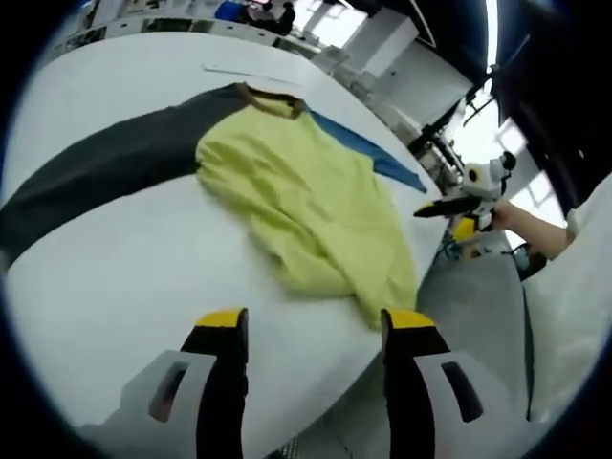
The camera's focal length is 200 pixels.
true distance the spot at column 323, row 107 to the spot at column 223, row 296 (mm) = 504
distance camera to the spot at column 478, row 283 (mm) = 235
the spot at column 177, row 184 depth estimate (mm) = 156
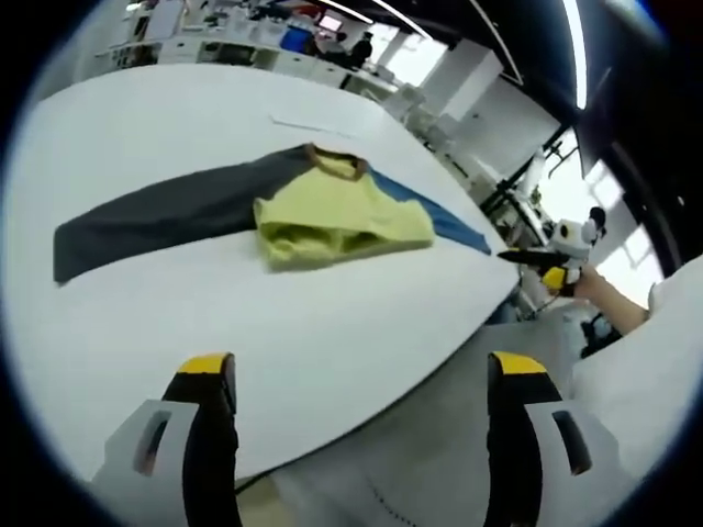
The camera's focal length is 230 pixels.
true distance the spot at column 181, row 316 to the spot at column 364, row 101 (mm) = 1250
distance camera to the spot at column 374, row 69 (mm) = 3234
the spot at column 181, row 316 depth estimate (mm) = 164
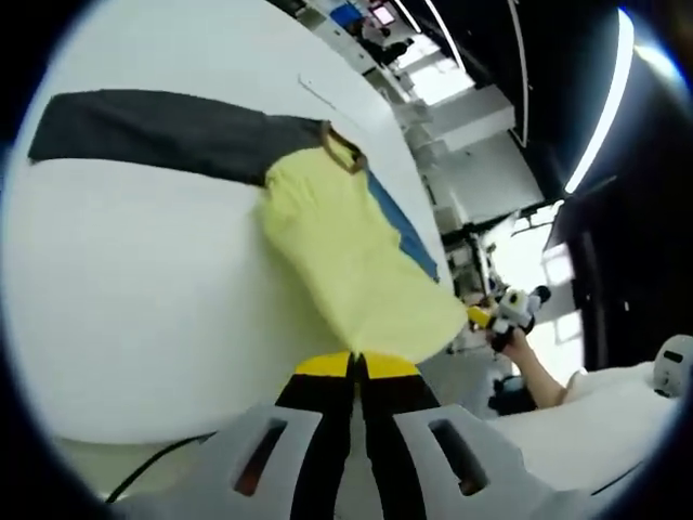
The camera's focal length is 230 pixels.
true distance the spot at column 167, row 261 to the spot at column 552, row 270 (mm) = 5044
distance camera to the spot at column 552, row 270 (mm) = 3227
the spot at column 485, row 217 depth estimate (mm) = 4132
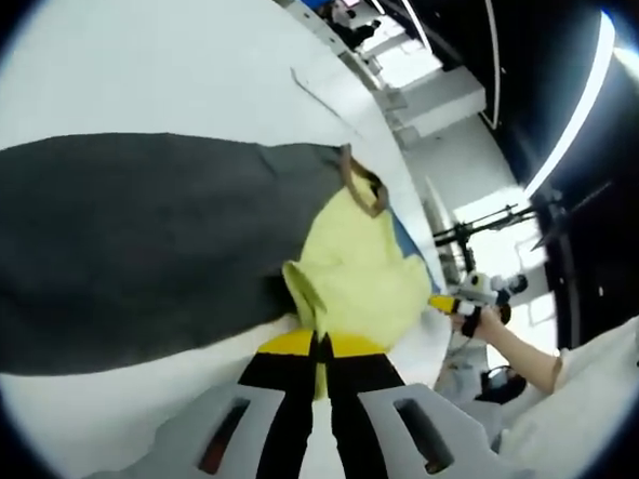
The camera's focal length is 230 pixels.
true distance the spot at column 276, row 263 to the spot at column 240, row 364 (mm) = 70
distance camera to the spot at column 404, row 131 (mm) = 3251
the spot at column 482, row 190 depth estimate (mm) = 3678
